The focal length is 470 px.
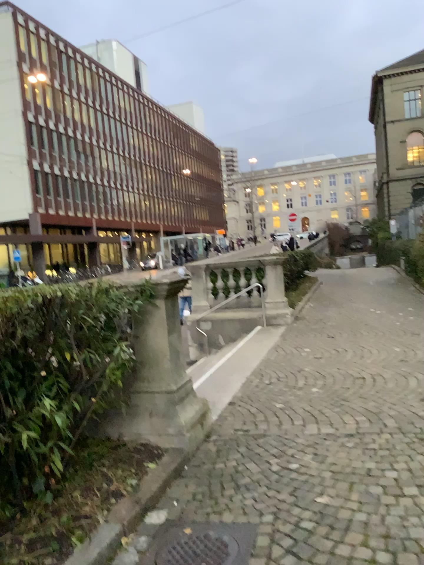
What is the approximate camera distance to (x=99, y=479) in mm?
3234

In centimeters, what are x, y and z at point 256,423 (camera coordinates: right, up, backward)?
(42, -136, -431)

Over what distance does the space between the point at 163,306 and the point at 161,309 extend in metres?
0.03

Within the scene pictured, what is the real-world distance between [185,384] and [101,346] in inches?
41.0

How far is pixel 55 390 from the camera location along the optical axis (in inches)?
119

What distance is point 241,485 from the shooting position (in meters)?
3.23

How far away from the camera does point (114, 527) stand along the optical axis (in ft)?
8.97

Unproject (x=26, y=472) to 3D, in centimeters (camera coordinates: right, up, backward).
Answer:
(-119, -126, -301)

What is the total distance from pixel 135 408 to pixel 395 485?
2.04m

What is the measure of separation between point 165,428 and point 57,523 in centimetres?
130

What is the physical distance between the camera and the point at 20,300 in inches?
104

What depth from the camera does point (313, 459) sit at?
3482 millimetres

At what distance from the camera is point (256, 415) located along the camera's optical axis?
4.52 meters

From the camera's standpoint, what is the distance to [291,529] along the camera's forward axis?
8.73 feet

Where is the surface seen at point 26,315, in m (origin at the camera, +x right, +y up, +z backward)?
(-1.13, -0.24, -2.86)

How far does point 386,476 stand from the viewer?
3086 millimetres

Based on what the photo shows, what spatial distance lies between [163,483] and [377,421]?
1929mm
